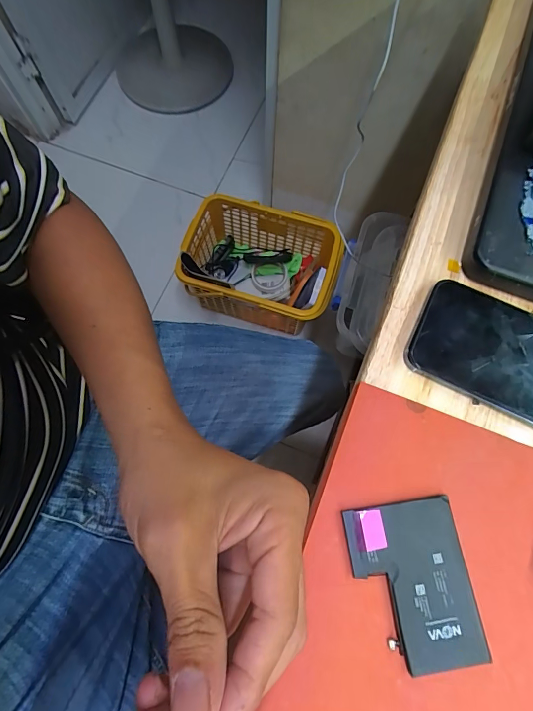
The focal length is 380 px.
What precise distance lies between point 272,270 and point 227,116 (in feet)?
1.667

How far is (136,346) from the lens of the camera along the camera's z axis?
22.5 cm

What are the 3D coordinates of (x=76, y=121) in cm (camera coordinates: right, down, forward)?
(-57.1, -70.2, 113.7)

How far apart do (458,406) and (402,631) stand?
0.143m

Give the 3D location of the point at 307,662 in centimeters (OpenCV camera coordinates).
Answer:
(2.3, 17.3, 21.4)

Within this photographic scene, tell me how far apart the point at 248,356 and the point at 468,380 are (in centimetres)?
29.6

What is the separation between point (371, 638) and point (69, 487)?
301mm

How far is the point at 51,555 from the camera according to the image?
1.226 ft

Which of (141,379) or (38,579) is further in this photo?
(38,579)

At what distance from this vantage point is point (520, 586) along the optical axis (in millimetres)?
225

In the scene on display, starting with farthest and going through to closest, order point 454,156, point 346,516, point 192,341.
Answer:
point 192,341
point 454,156
point 346,516

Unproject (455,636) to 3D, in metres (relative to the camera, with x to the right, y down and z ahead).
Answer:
(0.107, 0.159, 0.214)

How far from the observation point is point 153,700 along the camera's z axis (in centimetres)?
14.8

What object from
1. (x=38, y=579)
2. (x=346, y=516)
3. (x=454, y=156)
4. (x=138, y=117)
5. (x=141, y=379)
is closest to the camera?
(x=141, y=379)

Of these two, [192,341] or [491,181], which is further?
[192,341]

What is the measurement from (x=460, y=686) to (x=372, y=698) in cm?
4.9

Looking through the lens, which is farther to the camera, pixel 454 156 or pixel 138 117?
pixel 138 117

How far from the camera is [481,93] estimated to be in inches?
13.14

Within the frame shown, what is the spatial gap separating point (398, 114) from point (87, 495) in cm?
73.9

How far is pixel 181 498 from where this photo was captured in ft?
0.511

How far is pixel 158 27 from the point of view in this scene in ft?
3.674

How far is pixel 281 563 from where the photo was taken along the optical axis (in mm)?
149

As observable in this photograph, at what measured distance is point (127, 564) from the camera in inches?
15.72
